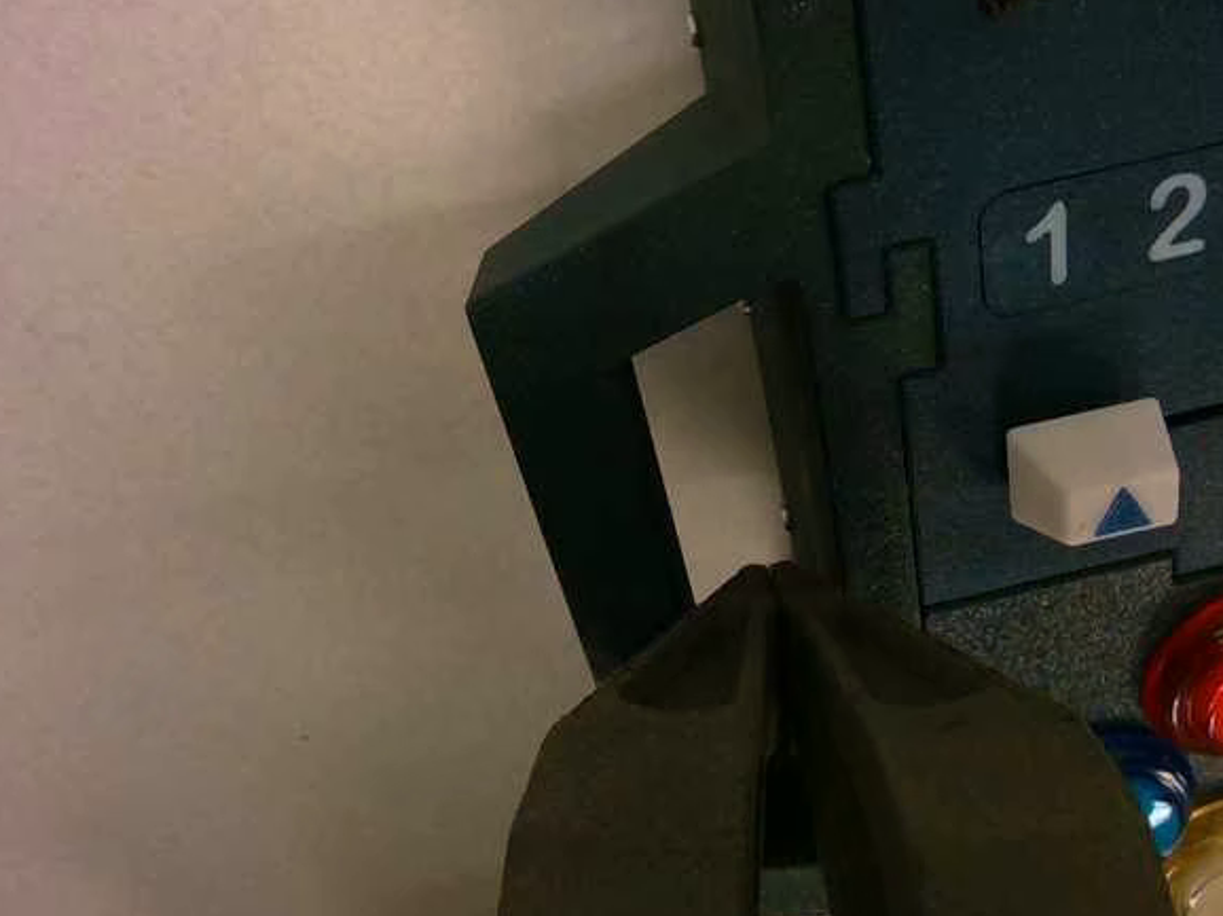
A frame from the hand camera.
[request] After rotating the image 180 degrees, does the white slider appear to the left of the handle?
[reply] Yes.
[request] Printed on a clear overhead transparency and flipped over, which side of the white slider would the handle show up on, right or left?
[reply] Right.
